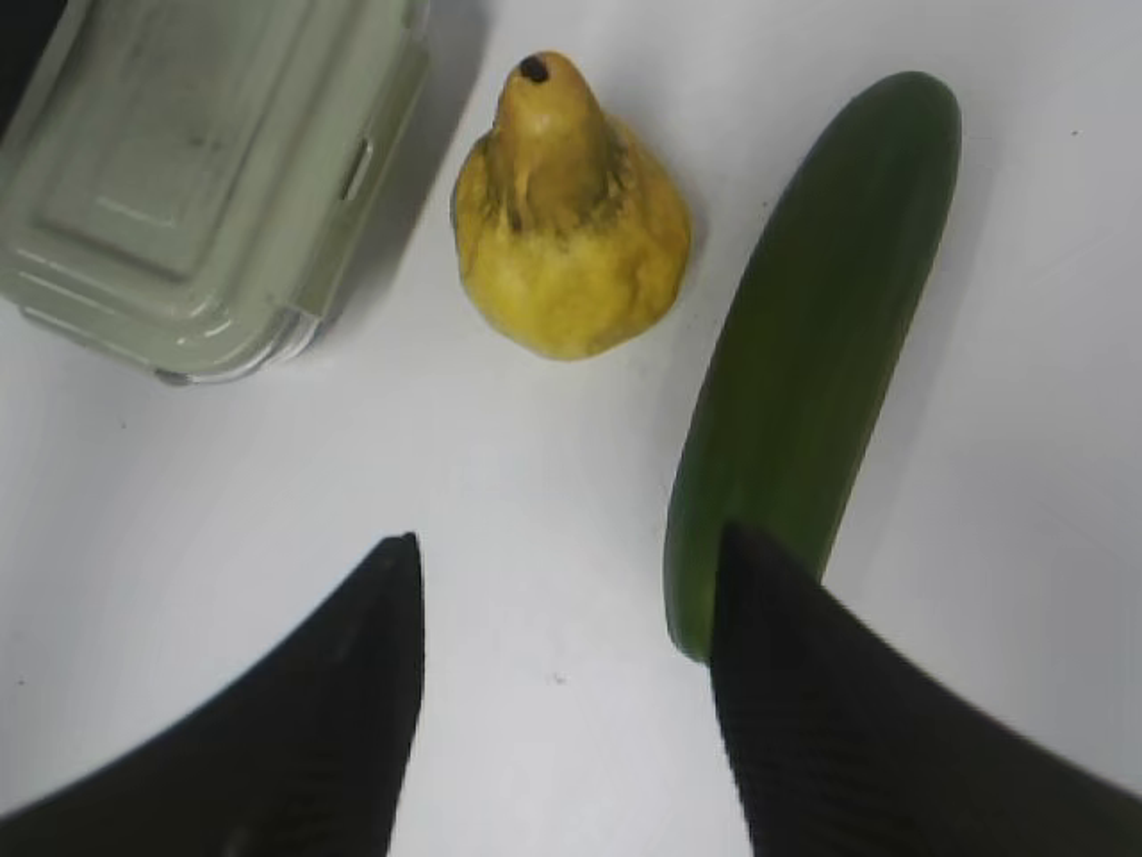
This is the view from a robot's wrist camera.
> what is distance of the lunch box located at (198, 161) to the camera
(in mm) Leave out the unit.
251
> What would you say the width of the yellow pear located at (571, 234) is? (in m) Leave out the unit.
0.065
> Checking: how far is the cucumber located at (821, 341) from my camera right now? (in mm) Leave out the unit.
236
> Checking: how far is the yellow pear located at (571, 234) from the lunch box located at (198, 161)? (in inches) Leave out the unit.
4.4
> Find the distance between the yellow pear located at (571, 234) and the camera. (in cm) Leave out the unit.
22.7
